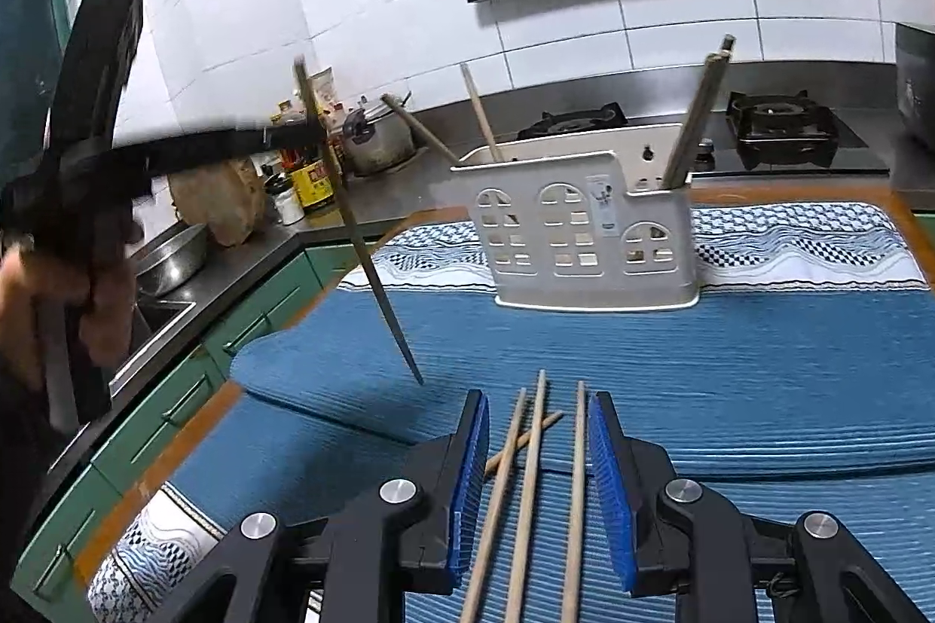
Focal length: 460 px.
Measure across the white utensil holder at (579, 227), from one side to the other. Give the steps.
Physical size ~ 15.6 cm
Edge pixels: (565, 134), (585, 310)
Apparent size = sqrt((585 - 565)**2 + (310 - 134)**2) = 177 px
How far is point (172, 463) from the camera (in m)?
0.359
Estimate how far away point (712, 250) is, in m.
0.444
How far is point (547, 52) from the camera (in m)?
1.088
